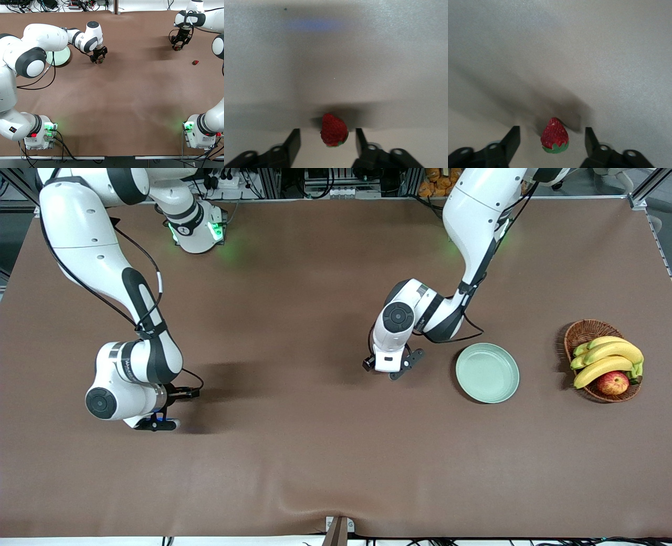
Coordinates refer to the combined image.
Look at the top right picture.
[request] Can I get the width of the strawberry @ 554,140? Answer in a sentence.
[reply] The physical width of the strawberry @ 554,140 comes out to 1.1 in.
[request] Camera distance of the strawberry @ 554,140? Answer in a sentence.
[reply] The strawberry @ 554,140 is at a depth of 5.2 in.
